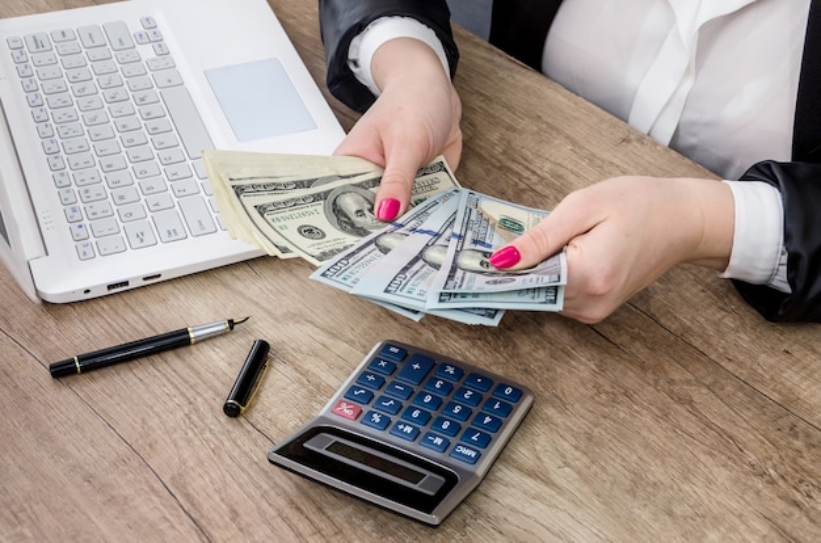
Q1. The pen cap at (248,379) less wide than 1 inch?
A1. Yes

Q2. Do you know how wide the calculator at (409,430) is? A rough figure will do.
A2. 4 inches

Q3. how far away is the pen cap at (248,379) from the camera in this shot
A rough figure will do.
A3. 34 inches

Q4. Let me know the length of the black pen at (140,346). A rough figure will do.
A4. 5 inches

